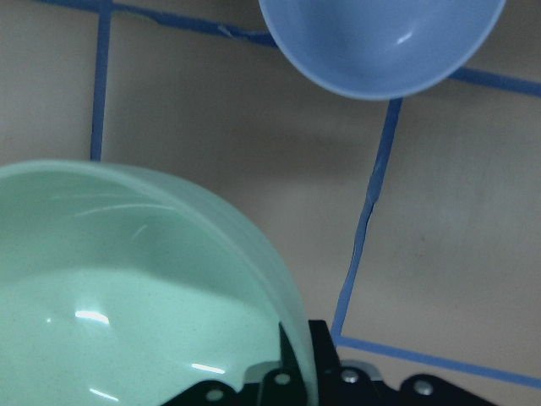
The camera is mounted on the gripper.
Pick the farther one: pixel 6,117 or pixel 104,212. pixel 6,117
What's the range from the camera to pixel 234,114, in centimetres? 31.9
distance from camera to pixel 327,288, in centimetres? 35.0
